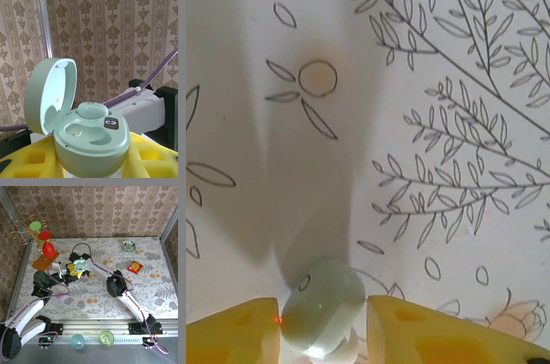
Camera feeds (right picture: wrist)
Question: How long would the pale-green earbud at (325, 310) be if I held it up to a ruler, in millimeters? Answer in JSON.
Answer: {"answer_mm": 22}

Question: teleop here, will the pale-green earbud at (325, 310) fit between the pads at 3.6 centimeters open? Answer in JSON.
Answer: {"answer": true}

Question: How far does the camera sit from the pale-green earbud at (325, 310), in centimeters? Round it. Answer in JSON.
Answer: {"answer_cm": 9}

